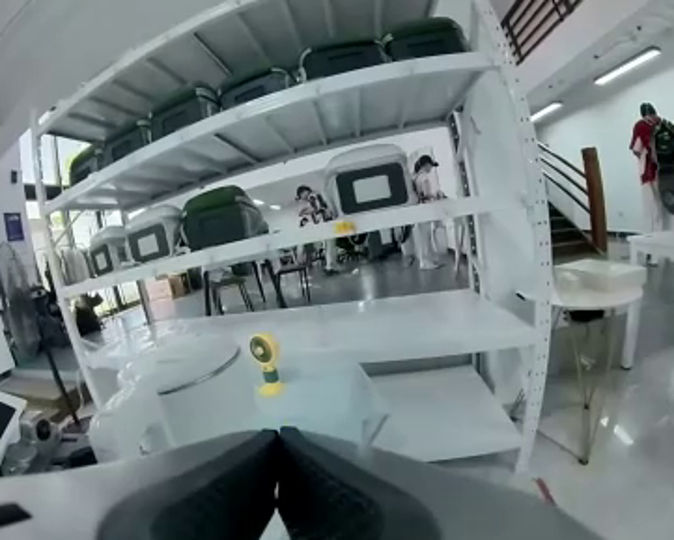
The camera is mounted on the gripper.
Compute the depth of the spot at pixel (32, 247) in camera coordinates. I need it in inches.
113.1 inches

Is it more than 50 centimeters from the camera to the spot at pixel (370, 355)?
yep

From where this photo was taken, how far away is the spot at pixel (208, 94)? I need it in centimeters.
92.6 centimeters

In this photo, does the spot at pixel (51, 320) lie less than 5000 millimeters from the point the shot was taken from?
yep

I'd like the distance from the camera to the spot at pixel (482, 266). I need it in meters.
1.390 meters

